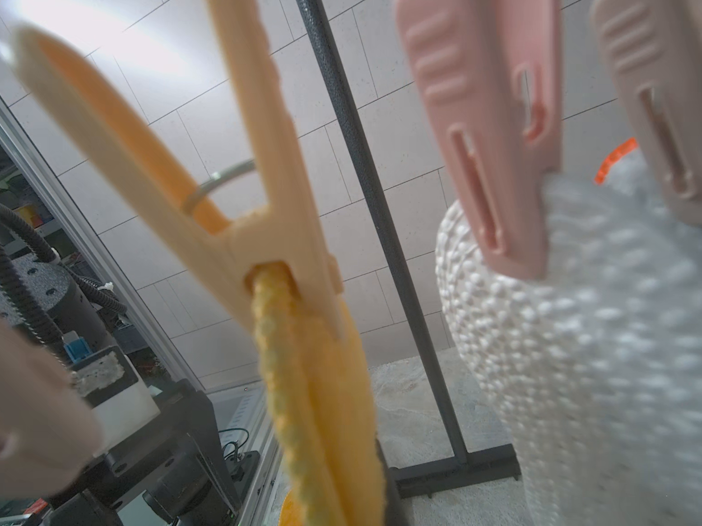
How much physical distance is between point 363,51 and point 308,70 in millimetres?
93

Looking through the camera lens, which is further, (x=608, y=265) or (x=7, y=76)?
(x=7, y=76)

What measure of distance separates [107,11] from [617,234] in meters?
0.77

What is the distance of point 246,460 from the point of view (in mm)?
517

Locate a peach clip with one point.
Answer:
(261, 216)

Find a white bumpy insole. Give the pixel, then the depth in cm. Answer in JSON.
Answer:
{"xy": [612, 343], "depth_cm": 7.5}

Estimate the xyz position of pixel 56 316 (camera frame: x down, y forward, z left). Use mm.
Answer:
(37, 222, 216)

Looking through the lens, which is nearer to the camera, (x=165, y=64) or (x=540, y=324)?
(x=540, y=324)

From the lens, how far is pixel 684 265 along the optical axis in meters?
0.07

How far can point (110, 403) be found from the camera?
0.18 meters

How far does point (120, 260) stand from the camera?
0.71m

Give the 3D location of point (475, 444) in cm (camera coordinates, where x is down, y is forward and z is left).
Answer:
(23.3, 40.4, -17.2)

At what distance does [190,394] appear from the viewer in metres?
0.27

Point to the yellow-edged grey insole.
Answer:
[307,390]

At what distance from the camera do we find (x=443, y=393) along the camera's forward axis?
330 millimetres

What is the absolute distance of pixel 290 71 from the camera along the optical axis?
0.52 meters

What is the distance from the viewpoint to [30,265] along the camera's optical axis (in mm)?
237

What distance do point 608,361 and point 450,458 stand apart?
1.86 inches

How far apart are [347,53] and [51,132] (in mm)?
604

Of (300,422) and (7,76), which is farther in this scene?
(7,76)
